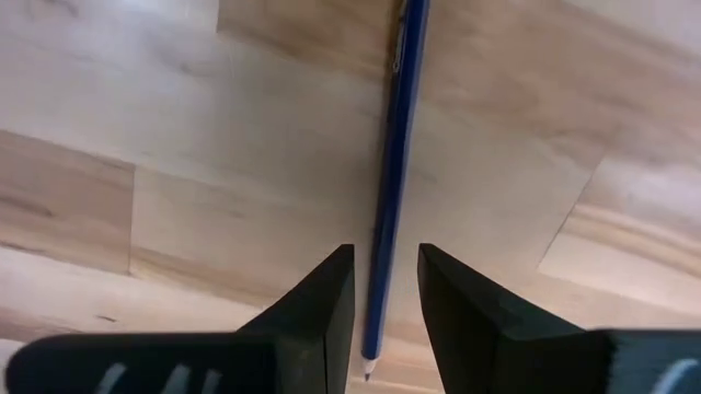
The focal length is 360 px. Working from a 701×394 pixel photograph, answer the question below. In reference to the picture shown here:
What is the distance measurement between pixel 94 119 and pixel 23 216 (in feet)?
0.149

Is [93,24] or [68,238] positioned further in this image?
[68,238]

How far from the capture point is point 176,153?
0.354 feet

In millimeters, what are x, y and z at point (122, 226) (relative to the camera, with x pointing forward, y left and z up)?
(118, 78, -10)

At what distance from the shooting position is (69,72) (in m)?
0.098

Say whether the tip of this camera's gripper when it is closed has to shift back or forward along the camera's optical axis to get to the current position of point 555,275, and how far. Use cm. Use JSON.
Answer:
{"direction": "forward", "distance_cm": 1.8}

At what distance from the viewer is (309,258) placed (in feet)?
0.405

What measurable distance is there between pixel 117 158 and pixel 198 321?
0.217 feet

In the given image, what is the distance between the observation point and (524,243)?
0.401 ft

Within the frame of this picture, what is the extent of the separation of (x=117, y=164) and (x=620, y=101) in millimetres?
153

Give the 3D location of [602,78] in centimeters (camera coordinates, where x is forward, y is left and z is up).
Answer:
(10.1, -7.1, 3.4)

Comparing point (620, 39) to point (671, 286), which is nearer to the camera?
point (620, 39)

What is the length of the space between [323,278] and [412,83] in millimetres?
58

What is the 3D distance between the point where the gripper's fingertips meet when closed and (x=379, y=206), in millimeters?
17

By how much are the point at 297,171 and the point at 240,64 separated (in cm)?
3.4

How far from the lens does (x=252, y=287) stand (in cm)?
12.8

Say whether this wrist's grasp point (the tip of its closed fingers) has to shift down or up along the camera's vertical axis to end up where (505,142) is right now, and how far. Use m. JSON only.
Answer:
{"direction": "up", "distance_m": 0.035}

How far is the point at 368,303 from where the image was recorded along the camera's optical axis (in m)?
0.131

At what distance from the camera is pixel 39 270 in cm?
12.4

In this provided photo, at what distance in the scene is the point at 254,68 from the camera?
0.099 meters

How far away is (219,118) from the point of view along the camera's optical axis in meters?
0.104

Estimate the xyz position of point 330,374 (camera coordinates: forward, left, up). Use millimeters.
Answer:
(60, 4, -30)

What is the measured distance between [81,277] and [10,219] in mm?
28

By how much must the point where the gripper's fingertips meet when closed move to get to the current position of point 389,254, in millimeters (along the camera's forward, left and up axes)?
(12, -1, -1)
